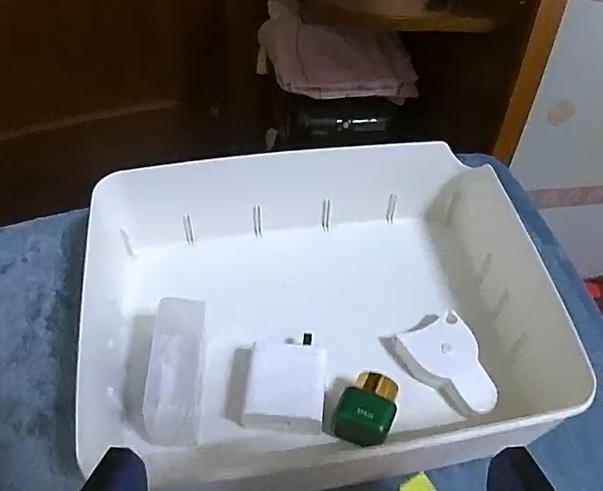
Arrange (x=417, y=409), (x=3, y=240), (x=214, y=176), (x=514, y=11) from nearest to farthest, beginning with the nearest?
(x=417, y=409)
(x=214, y=176)
(x=3, y=240)
(x=514, y=11)

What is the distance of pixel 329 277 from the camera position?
0.44 metres

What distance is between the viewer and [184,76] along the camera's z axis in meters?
1.33

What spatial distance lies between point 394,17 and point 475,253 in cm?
42.9

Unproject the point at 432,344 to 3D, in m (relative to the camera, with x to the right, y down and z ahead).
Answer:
(0.095, 0.071, 0.383)

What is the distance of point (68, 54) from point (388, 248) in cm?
108.4

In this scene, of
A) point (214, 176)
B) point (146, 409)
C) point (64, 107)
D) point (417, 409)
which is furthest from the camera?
point (64, 107)

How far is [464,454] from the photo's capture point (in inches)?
12.54

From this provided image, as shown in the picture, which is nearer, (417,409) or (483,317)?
(417,409)

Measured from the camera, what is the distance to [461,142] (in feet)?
3.08

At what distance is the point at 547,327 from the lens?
34.5cm

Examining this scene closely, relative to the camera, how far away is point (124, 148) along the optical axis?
144.4 cm

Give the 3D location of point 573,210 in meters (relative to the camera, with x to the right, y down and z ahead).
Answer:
(0.572, -0.087, 1.056)

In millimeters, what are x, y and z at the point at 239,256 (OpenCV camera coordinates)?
(-52, 9, 456)

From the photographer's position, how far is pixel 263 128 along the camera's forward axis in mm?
1469

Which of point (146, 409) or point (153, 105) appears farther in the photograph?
point (153, 105)

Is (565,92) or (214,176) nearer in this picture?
(214,176)

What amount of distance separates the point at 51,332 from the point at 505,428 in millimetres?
338

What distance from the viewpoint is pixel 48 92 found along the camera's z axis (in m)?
1.25

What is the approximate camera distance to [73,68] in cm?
122.7

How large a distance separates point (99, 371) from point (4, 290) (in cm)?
17.1

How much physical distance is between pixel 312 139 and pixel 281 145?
121 millimetres

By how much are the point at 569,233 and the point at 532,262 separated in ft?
2.89
